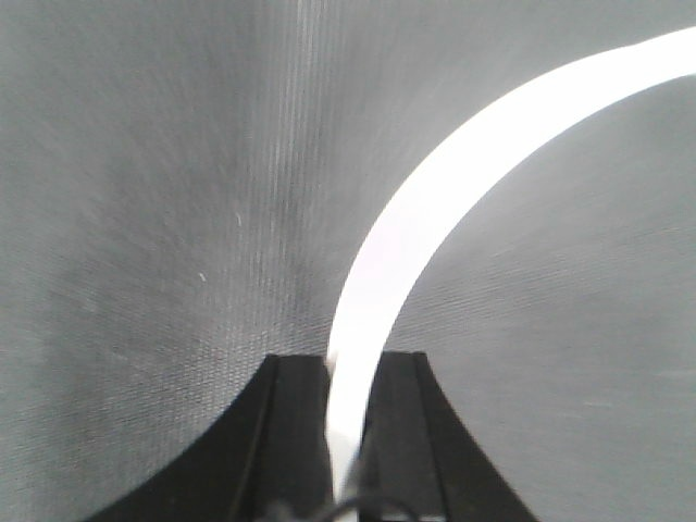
Estimate the extra distance from the camera to point (132,339) compared with point (384,271). -> around 3.7 inches
I want to know how far point (358,97) is from the camera. -> around 7.6 inches
I'd like the distance from the camera to point (270,58). -> around 7.6 inches
Estimate depth: point (65,21). -> around 7.5 inches
Point (65,21) from point (384,271), distance? -> around 6.2 inches
How far off is point (223,222) from whoever took this picture? -> around 7.8 inches
